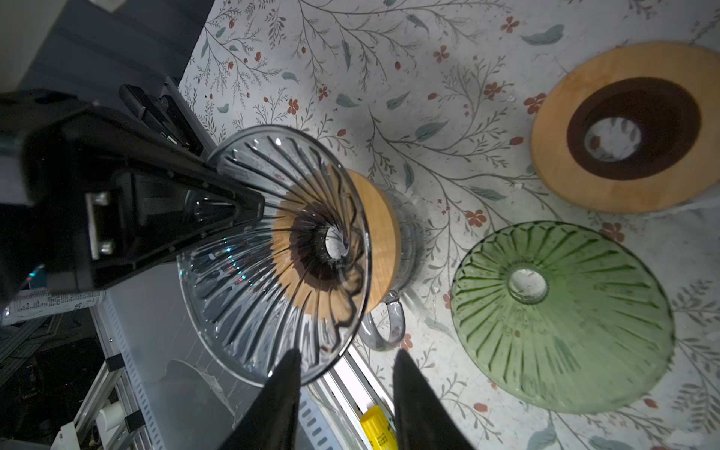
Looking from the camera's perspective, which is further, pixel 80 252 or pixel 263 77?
pixel 263 77

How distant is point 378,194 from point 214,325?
4.41 inches

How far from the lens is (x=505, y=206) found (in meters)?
0.21

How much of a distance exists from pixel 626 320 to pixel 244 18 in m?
0.49

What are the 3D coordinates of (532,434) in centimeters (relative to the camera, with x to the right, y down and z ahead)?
(15.1, 16.4, 20.5)

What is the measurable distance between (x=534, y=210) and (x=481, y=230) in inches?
1.63

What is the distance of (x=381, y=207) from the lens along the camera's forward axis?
15.3 centimetres

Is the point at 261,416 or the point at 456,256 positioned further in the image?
the point at 456,256

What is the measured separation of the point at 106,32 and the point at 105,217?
0.47 m

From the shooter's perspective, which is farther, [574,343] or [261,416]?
[574,343]

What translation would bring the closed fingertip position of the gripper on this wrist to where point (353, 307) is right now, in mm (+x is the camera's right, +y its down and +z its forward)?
(4, -16, 10)

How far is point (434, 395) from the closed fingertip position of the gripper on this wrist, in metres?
0.04

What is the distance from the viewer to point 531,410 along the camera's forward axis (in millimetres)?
205

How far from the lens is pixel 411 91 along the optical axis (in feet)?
0.82

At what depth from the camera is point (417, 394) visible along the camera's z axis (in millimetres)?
70

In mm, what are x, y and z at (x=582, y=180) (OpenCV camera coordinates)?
(158, -25, 169)

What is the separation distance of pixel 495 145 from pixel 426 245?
0.10 m

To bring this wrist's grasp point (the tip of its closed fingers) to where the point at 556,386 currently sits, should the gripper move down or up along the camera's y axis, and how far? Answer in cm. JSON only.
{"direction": "down", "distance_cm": 3.8}

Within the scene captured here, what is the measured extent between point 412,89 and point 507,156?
107 millimetres

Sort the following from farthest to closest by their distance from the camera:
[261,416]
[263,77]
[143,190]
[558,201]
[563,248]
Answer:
[263,77] > [558,201] > [563,248] > [143,190] > [261,416]

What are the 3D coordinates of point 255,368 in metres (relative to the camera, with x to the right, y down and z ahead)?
(-0.043, 0.066, 0.120)

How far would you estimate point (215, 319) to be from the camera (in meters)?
0.13

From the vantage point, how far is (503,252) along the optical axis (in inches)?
6.65

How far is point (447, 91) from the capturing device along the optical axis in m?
0.23

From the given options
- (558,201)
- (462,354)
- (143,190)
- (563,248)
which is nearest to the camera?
(143,190)

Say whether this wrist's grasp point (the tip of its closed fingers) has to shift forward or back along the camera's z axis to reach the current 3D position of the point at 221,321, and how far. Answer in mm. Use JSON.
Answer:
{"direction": "forward", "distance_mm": 39}

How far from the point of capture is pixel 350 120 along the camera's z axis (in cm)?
28.4
